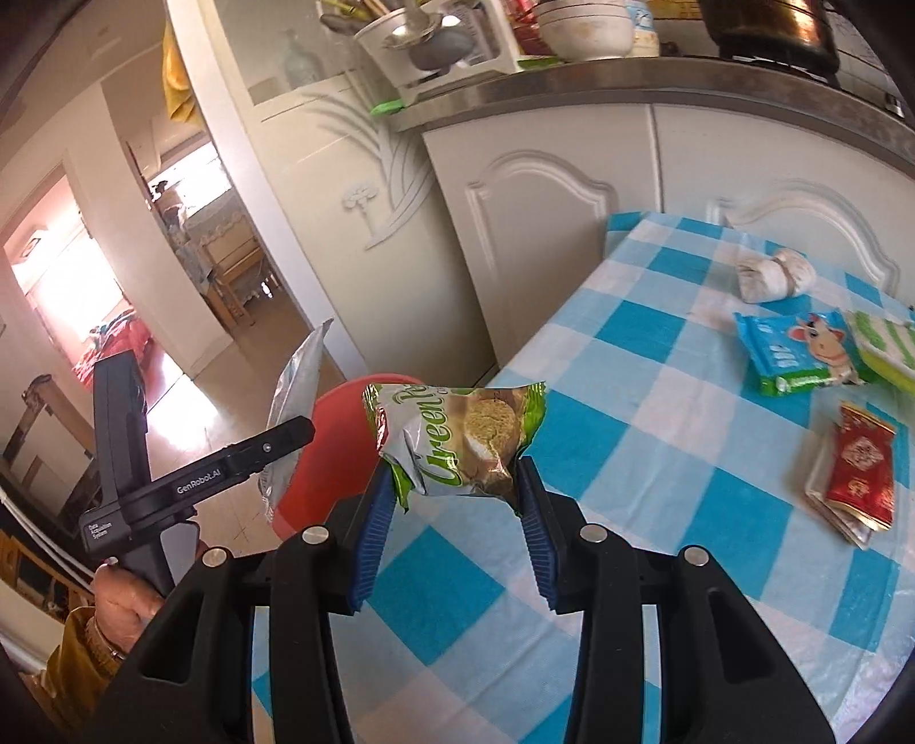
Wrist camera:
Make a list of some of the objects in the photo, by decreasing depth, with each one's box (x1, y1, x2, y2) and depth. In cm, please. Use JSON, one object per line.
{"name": "wooden chair", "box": [199, 217, 265, 327], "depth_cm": 188.6}
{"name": "red plastic bucket", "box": [272, 374, 422, 540], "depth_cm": 45.6}

